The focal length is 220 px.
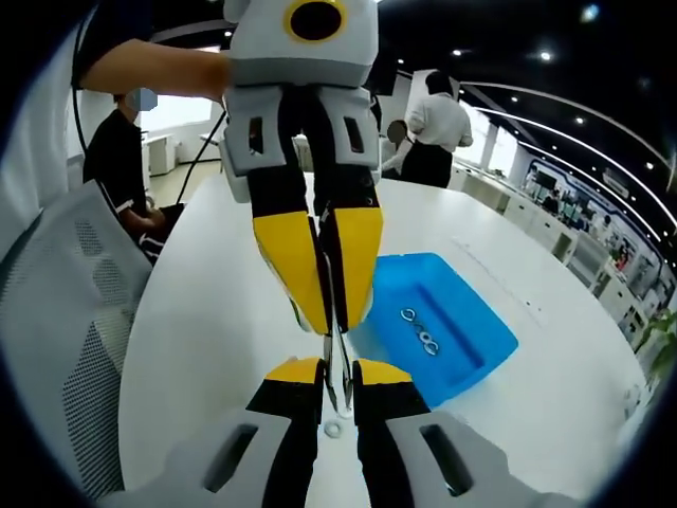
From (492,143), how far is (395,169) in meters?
4.503

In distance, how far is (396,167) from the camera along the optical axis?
2.089 metres

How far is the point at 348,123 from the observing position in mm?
98

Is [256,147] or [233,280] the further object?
[233,280]

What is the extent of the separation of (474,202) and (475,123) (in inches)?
198.44

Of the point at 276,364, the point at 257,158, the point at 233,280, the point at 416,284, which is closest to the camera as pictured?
the point at 257,158

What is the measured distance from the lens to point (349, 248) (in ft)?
0.277

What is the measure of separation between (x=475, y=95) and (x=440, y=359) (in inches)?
225.32

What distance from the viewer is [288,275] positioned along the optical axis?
0.253 feet

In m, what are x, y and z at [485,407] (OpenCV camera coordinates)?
(0.147, 0.150, 0.154)

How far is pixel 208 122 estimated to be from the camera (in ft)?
10.175

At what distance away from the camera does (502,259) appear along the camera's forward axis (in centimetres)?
44.5

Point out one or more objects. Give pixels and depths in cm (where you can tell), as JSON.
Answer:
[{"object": "blue container", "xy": [471, 355], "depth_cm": 21.0}, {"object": "tweezers", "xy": [345, 367]}]

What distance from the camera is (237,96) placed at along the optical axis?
8.4 cm

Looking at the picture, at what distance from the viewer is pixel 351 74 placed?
9.2cm

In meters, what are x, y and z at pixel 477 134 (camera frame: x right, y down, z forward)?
(3.367, -3.058, 4.091)

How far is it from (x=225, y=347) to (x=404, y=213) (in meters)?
0.503

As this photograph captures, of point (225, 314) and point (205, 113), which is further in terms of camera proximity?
point (205, 113)
